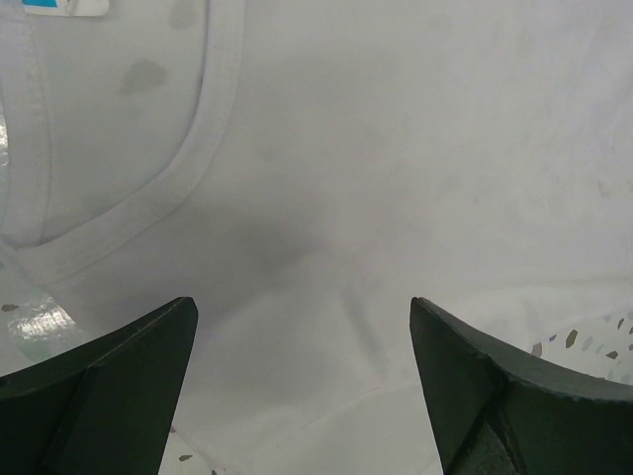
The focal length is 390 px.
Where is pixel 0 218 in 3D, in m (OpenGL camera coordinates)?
(-0.119, 0.008, -0.140)

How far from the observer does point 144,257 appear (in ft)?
0.54

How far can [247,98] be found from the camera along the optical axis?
0.537 ft

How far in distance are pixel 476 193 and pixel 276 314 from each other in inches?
5.34

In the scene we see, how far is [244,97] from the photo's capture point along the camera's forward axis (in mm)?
163

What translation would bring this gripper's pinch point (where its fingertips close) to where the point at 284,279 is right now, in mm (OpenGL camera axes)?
(-11, 5, -44)

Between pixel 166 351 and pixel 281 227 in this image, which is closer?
pixel 166 351

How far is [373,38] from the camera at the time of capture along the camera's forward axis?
17.9 cm

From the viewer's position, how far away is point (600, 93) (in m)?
0.25

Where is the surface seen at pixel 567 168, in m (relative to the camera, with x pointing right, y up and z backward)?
(0.163, 0.048, -0.254)

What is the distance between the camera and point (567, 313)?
11.65 inches

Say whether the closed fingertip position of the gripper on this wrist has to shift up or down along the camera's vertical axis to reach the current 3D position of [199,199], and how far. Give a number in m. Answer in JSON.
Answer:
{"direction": "up", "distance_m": 0.042}

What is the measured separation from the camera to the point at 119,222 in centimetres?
15.6

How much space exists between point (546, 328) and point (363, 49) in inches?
9.59

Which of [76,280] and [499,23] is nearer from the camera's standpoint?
[76,280]

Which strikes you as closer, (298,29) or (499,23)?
(298,29)

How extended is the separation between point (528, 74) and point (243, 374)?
23.1 cm

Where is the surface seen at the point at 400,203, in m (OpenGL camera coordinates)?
(0.042, 0.020, -0.208)

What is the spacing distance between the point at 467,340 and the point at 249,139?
4.76 inches

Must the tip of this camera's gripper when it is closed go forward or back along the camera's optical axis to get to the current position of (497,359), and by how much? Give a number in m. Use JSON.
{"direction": "back", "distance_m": 0.062}

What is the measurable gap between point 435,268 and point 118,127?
17.9cm

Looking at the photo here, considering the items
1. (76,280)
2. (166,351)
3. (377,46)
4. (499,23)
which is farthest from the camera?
(499,23)

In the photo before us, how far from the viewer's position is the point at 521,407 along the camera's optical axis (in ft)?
0.22

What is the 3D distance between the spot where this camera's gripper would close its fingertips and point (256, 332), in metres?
0.06

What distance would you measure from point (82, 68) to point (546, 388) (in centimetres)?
17.0

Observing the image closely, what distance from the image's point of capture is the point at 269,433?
0.21m

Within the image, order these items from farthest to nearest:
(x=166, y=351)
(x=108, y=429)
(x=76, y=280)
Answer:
1. (x=76, y=280)
2. (x=166, y=351)
3. (x=108, y=429)
